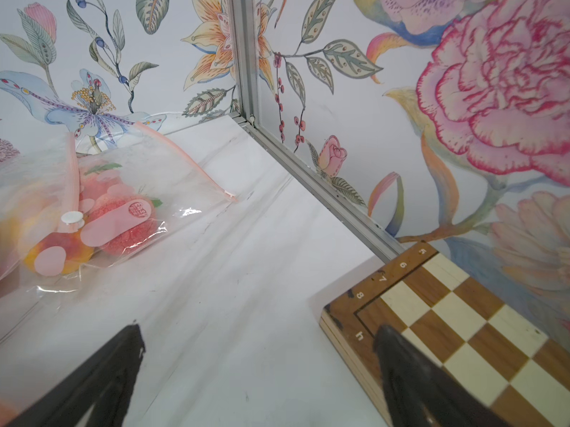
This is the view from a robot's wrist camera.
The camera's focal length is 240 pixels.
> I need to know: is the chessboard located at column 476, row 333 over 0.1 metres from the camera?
yes
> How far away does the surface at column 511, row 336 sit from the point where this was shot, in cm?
19.0 centimetres
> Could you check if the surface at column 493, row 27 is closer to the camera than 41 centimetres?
yes
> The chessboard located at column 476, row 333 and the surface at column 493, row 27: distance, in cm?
20.8 centimetres
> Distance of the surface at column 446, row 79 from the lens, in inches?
9.1 inches
